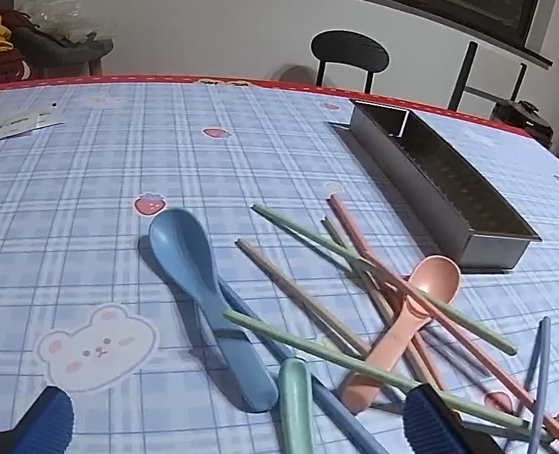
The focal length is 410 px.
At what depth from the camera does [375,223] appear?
35.5 centimetres

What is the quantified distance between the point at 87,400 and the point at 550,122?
2.33 metres

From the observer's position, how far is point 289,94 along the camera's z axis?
610 mm

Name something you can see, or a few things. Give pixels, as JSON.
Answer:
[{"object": "metal tray", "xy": [441, 180]}]

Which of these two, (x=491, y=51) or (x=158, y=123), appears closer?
(x=158, y=123)

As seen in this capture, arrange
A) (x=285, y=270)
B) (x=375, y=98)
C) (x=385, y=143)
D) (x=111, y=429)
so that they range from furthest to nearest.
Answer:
1. (x=375, y=98)
2. (x=385, y=143)
3. (x=285, y=270)
4. (x=111, y=429)

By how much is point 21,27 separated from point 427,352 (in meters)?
1.04

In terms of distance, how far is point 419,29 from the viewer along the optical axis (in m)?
1.39

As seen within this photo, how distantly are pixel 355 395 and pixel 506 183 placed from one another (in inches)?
17.90

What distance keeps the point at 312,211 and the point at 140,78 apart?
0.39m

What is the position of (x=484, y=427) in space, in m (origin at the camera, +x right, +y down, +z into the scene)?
(0.126, 0.114, 0.204)

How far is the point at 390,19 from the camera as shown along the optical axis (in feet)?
4.40

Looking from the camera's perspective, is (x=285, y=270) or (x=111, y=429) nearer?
(x=111, y=429)

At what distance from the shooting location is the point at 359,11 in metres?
1.30

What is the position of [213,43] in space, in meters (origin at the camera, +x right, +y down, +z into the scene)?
(-0.199, -0.603, 1.250)

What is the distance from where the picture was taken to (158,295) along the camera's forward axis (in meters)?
0.24

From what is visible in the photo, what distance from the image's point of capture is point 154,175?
351 millimetres

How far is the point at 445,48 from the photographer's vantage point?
1.46 m
